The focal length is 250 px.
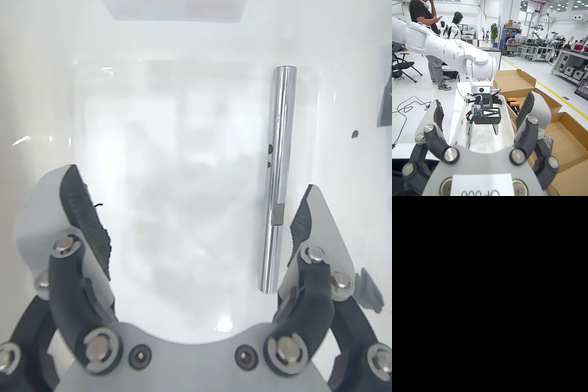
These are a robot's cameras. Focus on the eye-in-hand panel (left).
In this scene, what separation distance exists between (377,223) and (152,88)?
189 mm

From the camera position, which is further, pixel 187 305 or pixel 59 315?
pixel 187 305

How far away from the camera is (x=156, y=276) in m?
0.196

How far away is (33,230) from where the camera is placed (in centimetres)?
8.4

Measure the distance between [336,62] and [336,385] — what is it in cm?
16.8

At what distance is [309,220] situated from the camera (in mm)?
104

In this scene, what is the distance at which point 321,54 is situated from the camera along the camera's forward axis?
150 millimetres

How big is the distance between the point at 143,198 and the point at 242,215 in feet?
0.238

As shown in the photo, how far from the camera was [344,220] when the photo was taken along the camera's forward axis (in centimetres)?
18.4

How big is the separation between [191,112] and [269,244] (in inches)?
4.29

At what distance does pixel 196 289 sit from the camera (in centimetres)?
19.7

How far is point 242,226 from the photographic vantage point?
0.184 metres

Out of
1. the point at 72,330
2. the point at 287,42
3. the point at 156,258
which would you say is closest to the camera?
the point at 72,330

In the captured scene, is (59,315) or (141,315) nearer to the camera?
(59,315)

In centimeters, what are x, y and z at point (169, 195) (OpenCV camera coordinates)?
(-1.9, -0.1, 18.1)

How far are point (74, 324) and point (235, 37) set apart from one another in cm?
16.5

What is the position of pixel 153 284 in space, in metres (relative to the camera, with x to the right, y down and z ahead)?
(-0.033, 0.069, 0.198)

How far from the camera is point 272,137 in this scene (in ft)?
0.548

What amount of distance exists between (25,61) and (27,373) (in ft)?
0.520

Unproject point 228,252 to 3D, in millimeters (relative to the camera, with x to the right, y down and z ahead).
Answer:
(24, 42, 189)

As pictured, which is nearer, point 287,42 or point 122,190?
point 287,42

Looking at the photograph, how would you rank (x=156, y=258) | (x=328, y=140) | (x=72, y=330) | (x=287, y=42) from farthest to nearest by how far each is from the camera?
(x=156, y=258), (x=328, y=140), (x=287, y=42), (x=72, y=330)

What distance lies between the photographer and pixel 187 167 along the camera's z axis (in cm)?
17.6
